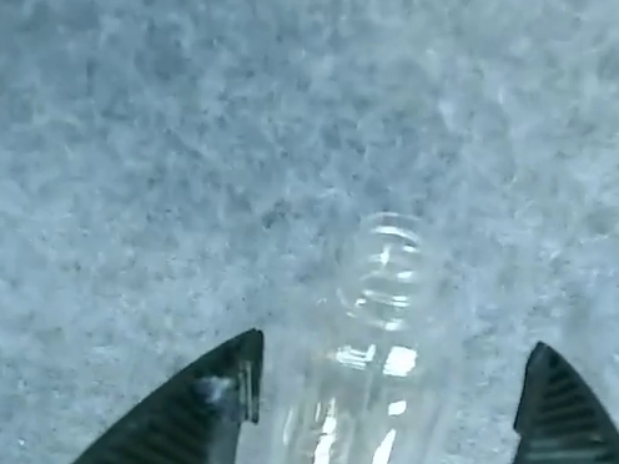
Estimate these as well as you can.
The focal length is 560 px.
true distance the spot at (298, 266) to the spot at (215, 197) ... 3 centimetres.
the spot at (56, 435) distance from the spot at (451, 290) ... 13 centimetres.
camera-to-spot at (358, 337) distance ... 15 centimetres.
the spot at (417, 247) → the spot at (358, 337) length ... 3 centimetres.
